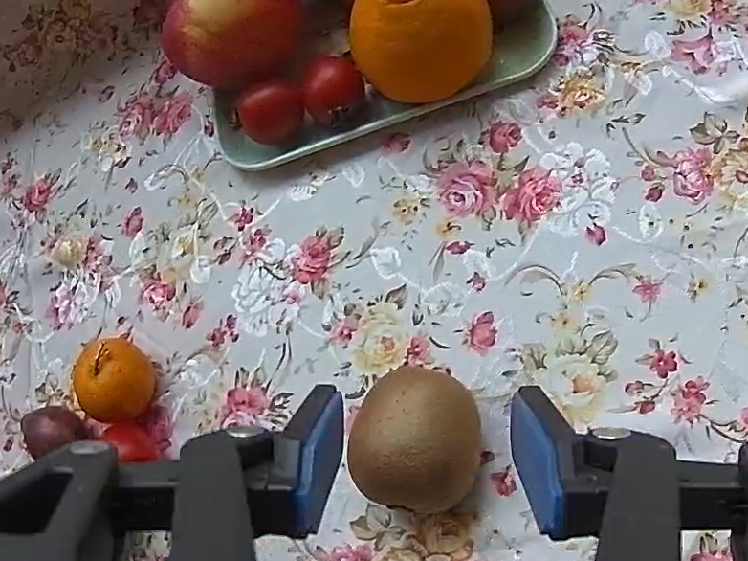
- If you read the image row by row starting at the top edge, which of the kiwi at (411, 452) or the tomato at (332, 84) comes up first?
- The tomato
- Suppose the image is mirrored top-to-bottom; is the kiwi then positioned lower in it than the tomato at (332, 84)?
- No
